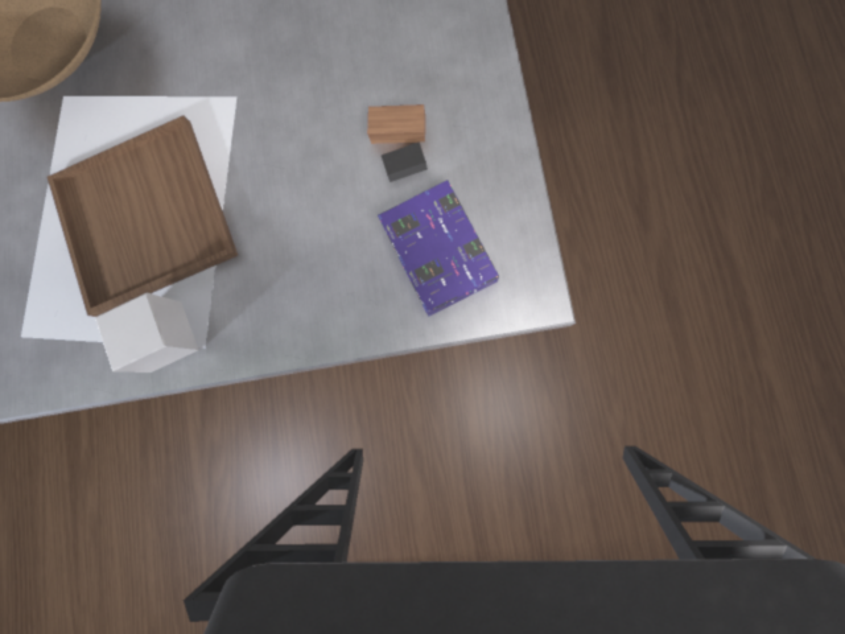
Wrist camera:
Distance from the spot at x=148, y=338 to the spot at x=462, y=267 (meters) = 0.291
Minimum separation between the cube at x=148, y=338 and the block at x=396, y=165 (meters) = 0.246
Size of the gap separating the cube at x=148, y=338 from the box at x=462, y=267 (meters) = 0.220
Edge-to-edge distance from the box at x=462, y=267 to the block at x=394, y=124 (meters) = 0.058
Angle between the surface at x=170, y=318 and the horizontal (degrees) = 90
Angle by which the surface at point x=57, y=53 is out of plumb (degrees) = 90
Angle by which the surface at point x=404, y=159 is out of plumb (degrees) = 90
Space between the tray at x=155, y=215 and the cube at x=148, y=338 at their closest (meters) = 0.022
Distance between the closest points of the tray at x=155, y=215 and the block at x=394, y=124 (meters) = 0.171
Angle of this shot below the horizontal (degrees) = 80
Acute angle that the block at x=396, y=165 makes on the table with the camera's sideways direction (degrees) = 18
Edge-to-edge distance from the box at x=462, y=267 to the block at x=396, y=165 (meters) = 0.031
